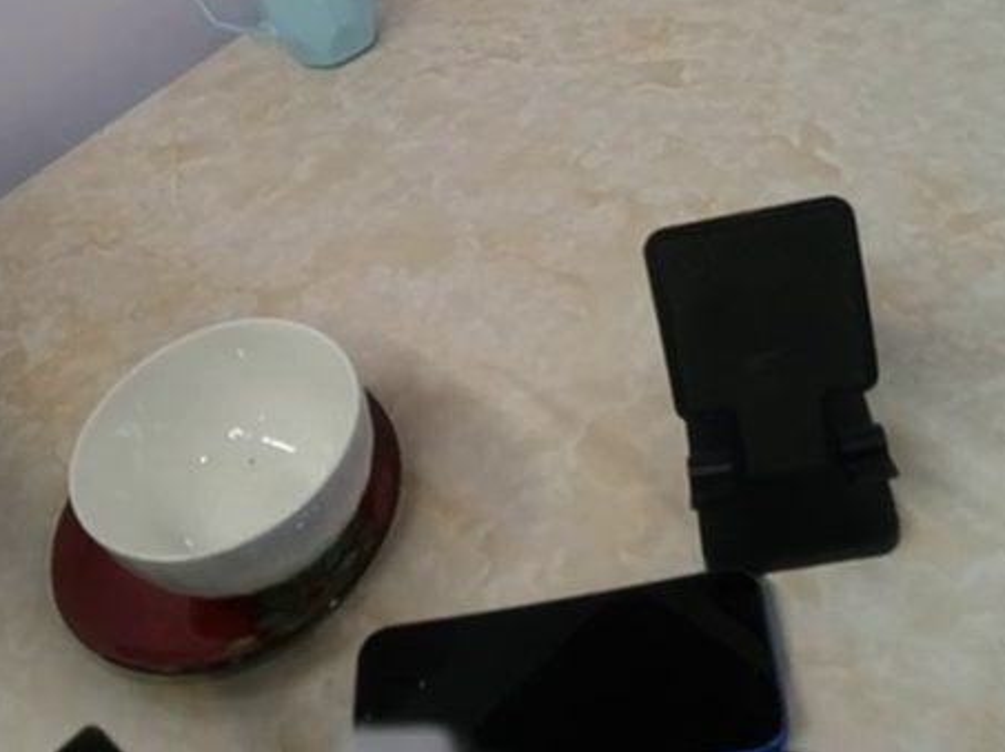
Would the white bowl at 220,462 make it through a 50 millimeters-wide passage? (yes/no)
No
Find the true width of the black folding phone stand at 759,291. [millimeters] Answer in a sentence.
A grasp on the black folding phone stand at 759,291 requires a jaw opening of about 68 millimeters.
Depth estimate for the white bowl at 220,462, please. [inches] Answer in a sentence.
From the viewpoint of this photo, the white bowl at 220,462 is 18.4 inches away.
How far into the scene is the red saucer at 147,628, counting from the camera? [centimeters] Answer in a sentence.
The red saucer at 147,628 has a depth from the camera of 42.8 centimeters.
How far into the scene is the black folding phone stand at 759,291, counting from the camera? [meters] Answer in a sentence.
From the viewpoint of this photo, the black folding phone stand at 759,291 is 0.353 meters away.
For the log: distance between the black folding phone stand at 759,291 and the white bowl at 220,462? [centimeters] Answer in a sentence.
Between the black folding phone stand at 759,291 and the white bowl at 220,462, the distance is 23.4 centimeters.
